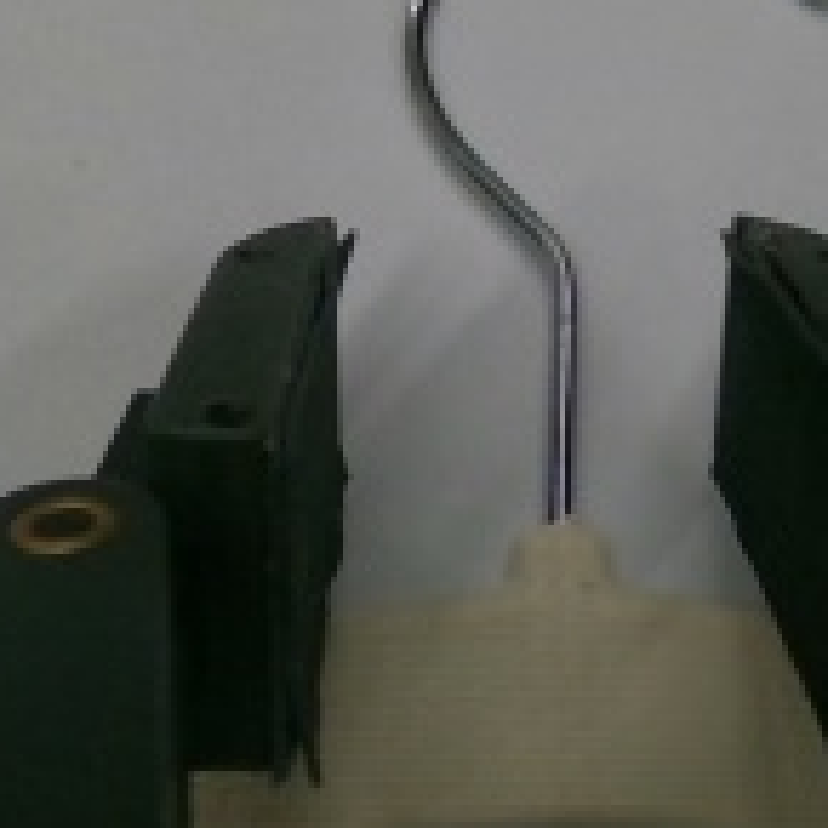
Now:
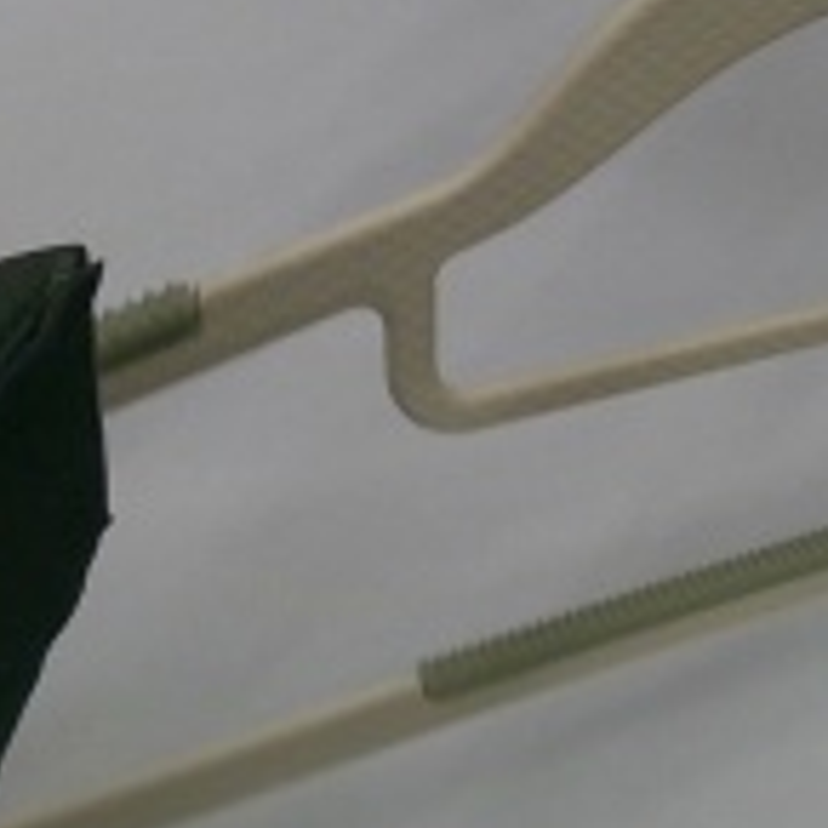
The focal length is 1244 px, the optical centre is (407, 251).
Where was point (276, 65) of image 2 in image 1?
out of view
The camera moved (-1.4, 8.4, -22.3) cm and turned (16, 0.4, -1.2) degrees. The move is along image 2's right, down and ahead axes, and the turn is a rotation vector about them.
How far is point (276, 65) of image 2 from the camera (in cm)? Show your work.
Same point in image 1: out of view, so can't triangulate
Depth by eye ≈ 34.0 cm
